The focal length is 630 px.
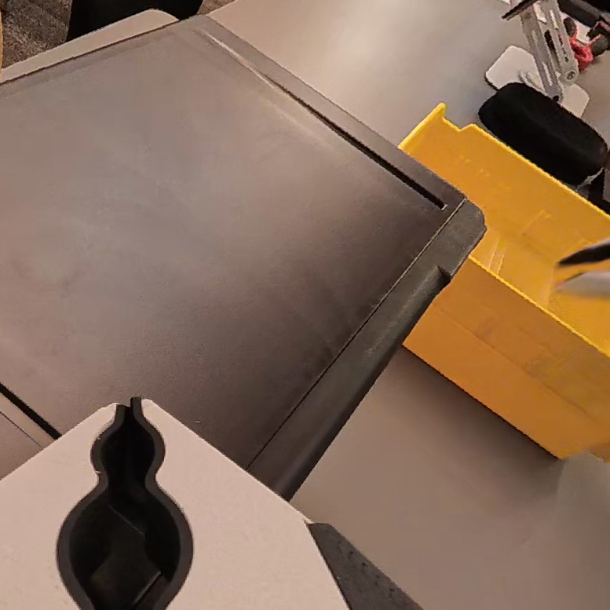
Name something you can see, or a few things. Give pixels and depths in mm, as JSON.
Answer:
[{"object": "black cabinet", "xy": [74, 241], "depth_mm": 183}]

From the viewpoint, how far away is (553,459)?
0.607 metres

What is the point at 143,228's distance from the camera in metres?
0.202

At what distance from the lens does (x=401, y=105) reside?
104.9 cm

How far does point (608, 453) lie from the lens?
58.0 centimetres

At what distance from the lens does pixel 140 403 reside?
4.92 inches

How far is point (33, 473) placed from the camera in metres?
0.096
